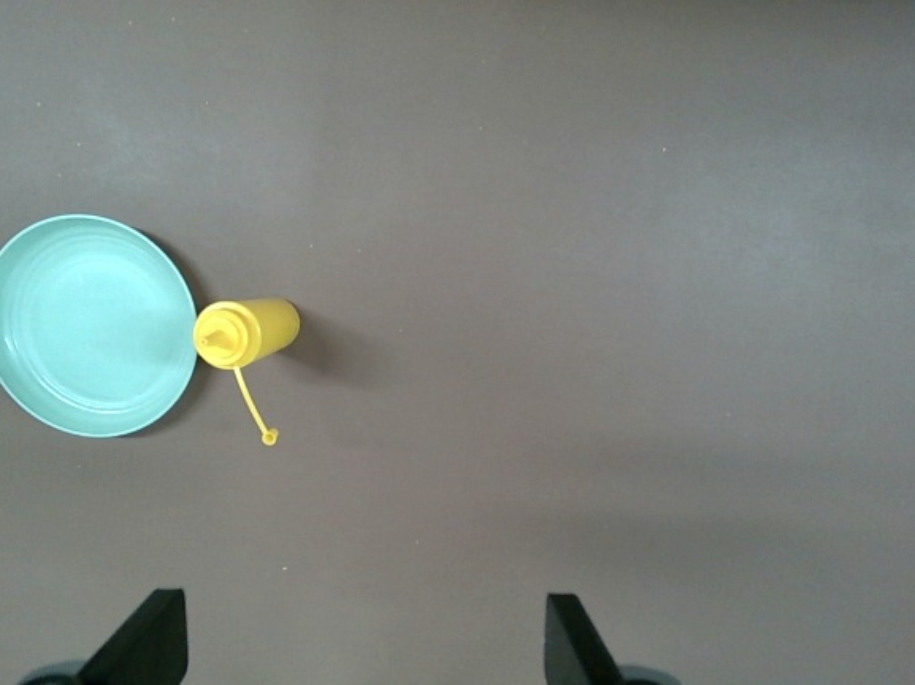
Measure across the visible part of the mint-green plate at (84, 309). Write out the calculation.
Physical size ≈ 19.7 cm
Edge pixels: (88, 216), (88, 435)
Size in the image = 435 - 216 = 219 px
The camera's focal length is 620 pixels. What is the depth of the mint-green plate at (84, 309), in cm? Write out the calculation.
Depth = focal length · physical size / size in the image = 620 · 19.7 / 219 = 55.8 cm
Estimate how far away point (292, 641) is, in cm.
62.0
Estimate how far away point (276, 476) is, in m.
0.588
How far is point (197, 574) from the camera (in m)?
0.610
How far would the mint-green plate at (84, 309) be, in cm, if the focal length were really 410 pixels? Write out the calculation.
Depth = focal length · physical size / size in the image = 410 · 19.7 / 219 = 36.9 cm
